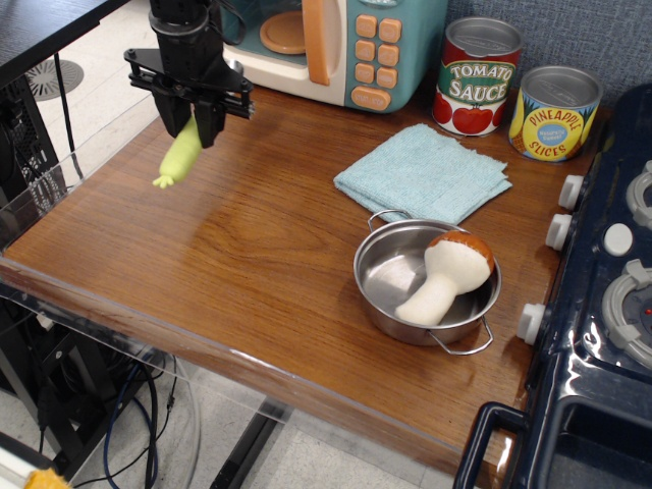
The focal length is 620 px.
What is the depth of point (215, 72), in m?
0.460
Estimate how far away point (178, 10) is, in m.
0.407
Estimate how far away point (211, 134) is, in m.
0.488
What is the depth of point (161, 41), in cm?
43.1
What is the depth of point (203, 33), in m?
0.423
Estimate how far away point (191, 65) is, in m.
0.440
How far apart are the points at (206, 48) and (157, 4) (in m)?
0.050
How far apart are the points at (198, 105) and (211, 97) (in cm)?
1.2
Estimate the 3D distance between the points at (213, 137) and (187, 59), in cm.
7.1
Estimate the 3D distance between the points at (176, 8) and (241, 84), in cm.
7.1
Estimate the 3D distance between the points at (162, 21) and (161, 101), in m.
0.073
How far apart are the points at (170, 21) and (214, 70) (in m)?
0.055
